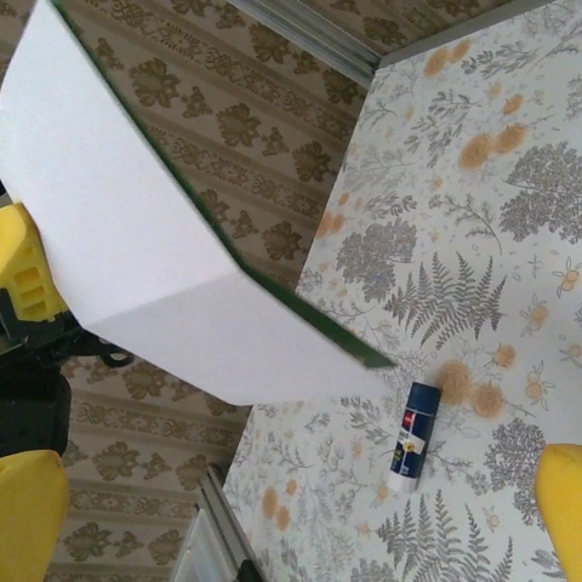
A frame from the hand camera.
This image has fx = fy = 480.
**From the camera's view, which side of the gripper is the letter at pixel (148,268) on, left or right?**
left

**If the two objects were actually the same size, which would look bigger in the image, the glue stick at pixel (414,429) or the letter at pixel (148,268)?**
the letter

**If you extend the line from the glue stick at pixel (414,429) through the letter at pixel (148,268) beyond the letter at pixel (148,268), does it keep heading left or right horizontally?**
left

